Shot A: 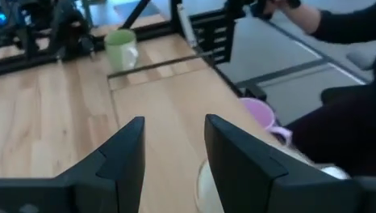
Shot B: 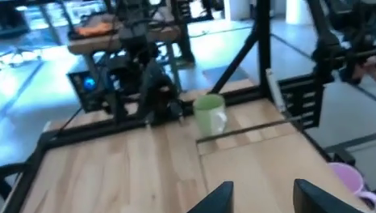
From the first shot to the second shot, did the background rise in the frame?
no
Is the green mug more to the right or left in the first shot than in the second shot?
left
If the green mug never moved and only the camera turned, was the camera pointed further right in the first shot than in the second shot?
yes
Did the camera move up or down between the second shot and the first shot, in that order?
down
